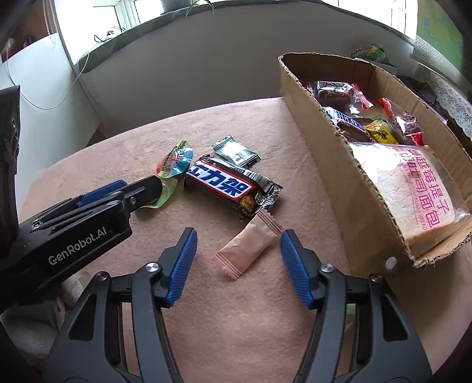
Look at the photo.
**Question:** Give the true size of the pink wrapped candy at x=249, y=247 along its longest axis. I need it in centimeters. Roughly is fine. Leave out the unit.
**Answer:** 5

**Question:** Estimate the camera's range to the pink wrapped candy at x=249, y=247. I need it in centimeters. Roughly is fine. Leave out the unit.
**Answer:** 11

